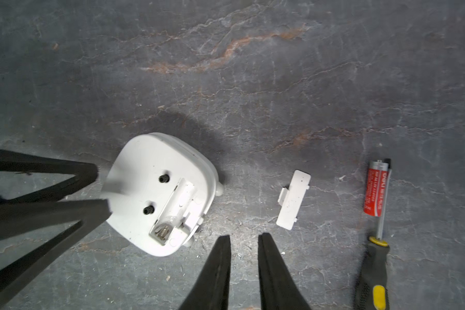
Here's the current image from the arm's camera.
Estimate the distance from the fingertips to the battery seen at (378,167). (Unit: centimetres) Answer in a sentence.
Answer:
From the fingertips, the distance to the battery seen at (378,167) comes to 15 cm.
